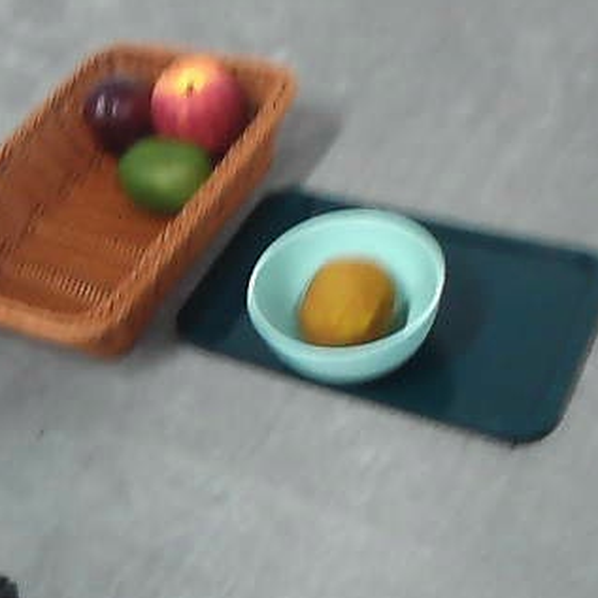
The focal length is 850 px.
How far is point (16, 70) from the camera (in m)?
0.822
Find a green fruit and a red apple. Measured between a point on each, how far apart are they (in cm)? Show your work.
Green fruit: pixel (166, 172), depth: about 60.6 cm
Red apple: pixel (200, 102), depth: about 61.9 cm
Difference across the image: about 5.8 cm
Depth difference = 61.9 - 60.6 = 1.3 cm
Straight-line distance = sqrt(difference across the image^2 + depth difference^2) = sqrt(5.8^2 + 1.3^2) = 5.9 cm
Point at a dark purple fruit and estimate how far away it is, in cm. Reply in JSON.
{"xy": [114, 112], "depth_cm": 64.9}
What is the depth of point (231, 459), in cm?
52.2
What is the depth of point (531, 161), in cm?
64.0
